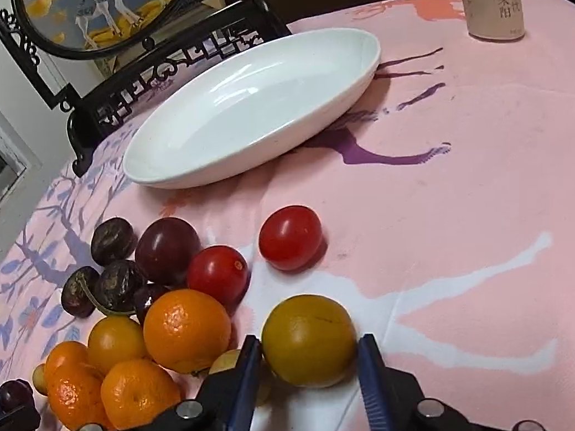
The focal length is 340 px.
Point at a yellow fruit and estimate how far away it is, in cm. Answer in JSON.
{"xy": [309, 349], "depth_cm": 11.1}
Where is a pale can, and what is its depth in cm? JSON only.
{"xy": [491, 0], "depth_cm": 22.0}
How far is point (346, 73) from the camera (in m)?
0.273
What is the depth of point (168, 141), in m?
0.322
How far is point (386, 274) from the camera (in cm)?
15.2
